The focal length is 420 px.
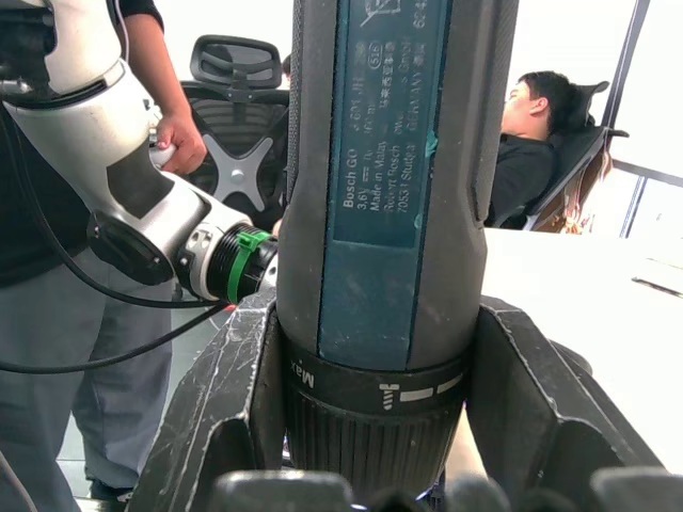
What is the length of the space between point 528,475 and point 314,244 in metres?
0.047

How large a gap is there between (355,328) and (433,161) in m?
0.028

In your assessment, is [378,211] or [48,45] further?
[48,45]

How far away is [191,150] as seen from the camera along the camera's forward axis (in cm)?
71.7

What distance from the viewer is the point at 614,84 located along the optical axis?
3.890 ft

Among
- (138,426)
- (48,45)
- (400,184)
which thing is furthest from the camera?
(138,426)

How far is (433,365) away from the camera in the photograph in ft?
0.234

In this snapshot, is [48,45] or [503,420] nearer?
[503,420]

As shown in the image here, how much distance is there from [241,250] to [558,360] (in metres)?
0.223

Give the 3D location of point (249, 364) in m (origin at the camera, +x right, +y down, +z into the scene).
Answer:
(-0.014, 0.016, 0.063)

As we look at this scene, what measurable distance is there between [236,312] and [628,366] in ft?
1.270

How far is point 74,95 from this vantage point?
0.731 feet

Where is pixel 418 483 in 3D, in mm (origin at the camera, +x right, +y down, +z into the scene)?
(15, 47, 85)

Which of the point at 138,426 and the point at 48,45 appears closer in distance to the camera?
the point at 48,45

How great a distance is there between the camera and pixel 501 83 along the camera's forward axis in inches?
2.50

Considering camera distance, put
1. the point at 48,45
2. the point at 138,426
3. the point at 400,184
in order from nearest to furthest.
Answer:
1. the point at 400,184
2. the point at 48,45
3. the point at 138,426

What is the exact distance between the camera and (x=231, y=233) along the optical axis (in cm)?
27.4

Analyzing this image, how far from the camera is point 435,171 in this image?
61mm

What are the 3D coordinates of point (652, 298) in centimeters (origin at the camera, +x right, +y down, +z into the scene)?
(36.1, 5.2, 48.8)

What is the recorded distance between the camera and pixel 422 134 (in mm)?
60

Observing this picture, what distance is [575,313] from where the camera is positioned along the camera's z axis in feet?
1.446

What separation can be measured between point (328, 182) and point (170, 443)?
0.138ft

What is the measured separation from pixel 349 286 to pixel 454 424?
0.131 ft
